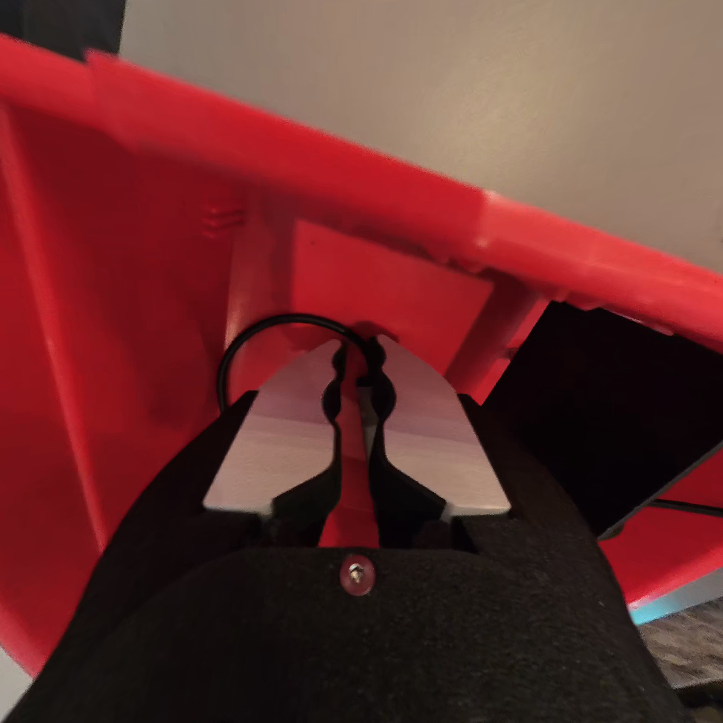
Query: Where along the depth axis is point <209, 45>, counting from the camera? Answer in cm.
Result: 9.3 cm
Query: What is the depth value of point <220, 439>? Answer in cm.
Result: 7.8 cm
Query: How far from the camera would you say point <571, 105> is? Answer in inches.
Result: 3.9 in
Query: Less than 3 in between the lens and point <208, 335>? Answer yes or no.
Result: No
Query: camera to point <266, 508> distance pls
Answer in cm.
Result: 6.3 cm
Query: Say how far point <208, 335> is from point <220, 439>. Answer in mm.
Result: 66 mm
